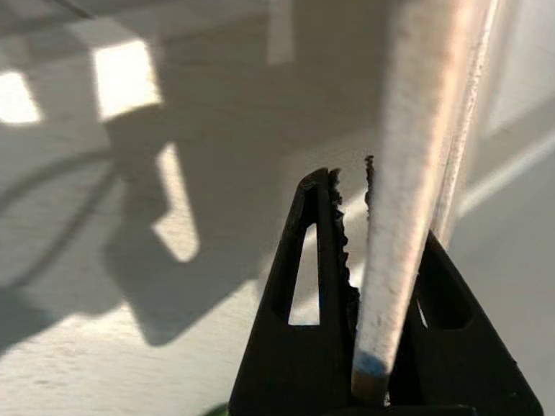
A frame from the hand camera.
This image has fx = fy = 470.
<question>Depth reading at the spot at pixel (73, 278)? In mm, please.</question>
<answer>Its depth is about 238mm.</answer>
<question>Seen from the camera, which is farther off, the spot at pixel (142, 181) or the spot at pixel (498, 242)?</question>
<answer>The farther one is the spot at pixel (498, 242).</answer>
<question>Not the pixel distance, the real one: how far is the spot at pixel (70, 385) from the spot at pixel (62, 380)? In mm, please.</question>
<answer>~8mm</answer>
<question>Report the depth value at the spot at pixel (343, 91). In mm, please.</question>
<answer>I'd say 284mm.</answer>
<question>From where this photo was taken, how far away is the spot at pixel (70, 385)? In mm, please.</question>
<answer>The depth is 269mm.</answer>
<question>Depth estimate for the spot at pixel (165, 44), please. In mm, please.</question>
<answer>The camera is 206mm from the spot at pixel (165, 44).</answer>
